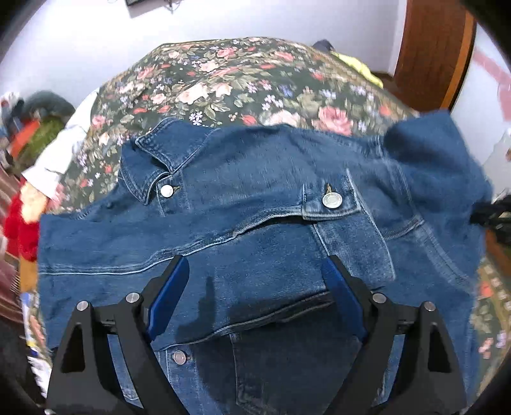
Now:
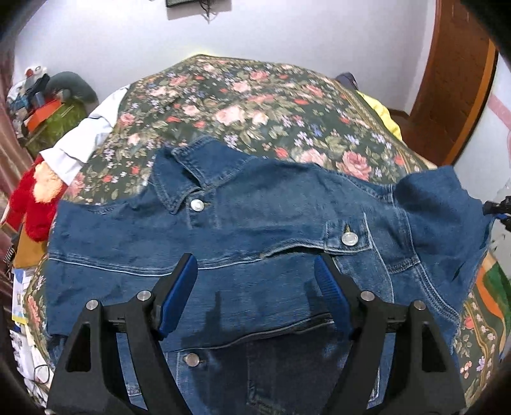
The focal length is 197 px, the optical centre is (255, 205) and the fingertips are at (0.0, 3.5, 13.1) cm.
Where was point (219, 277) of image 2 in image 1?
[192, 264]
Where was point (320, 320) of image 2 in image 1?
[307, 304]
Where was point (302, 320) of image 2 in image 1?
[287, 306]
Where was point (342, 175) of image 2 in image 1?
[318, 132]
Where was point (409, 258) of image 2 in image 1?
[409, 219]
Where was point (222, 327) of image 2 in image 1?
[199, 319]
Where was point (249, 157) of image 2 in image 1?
[213, 130]
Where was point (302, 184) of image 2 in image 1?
[273, 148]
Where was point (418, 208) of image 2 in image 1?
[412, 159]
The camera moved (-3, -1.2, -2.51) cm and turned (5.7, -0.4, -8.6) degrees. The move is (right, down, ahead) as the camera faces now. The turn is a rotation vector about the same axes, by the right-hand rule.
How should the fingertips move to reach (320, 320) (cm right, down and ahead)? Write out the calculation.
Same point in image 1: (307, 304)
Lens distortion: too large to triangulate
Depth by eye ≈ 13.7 cm
Right of the camera ≈ 5.4 cm
Down from the camera ≈ 9.6 cm
Offset = (right, down, depth) − fingertips = (5.4, 9.6, 13.7) − (0.0, 3.5, 13.1) = (5.4, 6.1, 0.6) cm
Would closing now pinch that exact spot? no
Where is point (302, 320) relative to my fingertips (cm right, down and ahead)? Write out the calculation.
Same point in image 1: (287, 306)
Lens distortion: too large to triangulate
Depth by eye ≈ 13.6 cm
Right of the camera ≈ 3.8 cm
Down from the camera ≈ 9.3 cm
Offset = (right, down, depth) − fingertips = (3.8, 9.3, 13.6) − (0.0, 3.5, 13.1) = (3.8, 5.8, 0.5) cm
Would closing now pinch that exact spot? no
